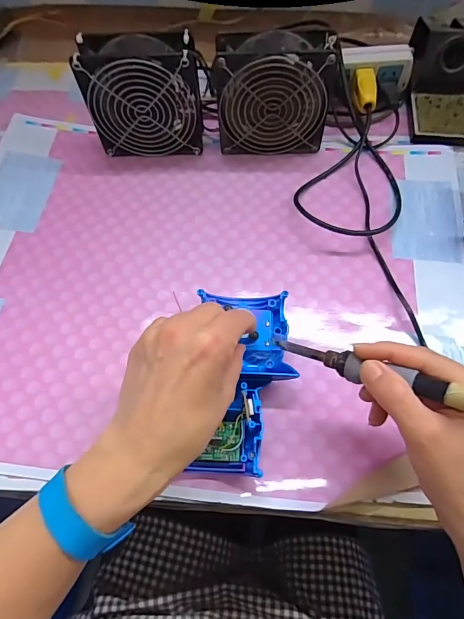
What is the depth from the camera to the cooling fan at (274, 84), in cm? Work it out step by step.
Opposite edges: (211, 68), (336, 68)
True size across the view ≈ 13.7 cm
Size in pixels = 336 - 211 = 125 px
Focal length ≈ 390 px
Depth = focal length × true size / size in pixels = 390 × 13.7 / 125 = 42.7 cm
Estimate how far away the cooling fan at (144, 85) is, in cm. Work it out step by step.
Opposite edges: (72, 73), (198, 73)
True size across the view ≈ 13.9 cm
Size in pixels = 198 - 72 = 126 px
Depth = focal length × true size / size in pixels = 390 × 13.9 / 126 = 43.0 cm
